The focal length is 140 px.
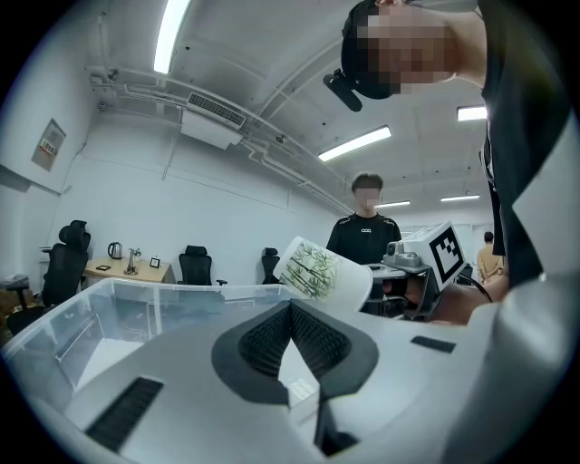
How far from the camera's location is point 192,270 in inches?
69.67

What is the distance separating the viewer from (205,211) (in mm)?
2141

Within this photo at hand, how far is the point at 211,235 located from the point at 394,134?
4.19 metres

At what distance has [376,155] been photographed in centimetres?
289.4

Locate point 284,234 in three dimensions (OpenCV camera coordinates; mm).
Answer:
(-156, 50, 3256)

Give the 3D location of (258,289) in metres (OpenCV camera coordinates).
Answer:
(-0.125, 0.226, 0.506)

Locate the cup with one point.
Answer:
[322, 272]

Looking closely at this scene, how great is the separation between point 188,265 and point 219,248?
641 mm

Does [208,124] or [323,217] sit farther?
[323,217]

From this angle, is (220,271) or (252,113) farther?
(220,271)

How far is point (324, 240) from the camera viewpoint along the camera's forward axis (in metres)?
4.34

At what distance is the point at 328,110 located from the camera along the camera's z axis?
6.344 ft

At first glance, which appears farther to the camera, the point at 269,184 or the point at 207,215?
the point at 269,184

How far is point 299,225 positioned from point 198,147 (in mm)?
2868

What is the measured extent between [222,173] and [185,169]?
67.9cm

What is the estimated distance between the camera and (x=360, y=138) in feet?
5.21

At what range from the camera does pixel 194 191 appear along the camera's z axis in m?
2.01

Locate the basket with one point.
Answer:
(91, 309)

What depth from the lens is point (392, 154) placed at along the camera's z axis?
8.883 feet
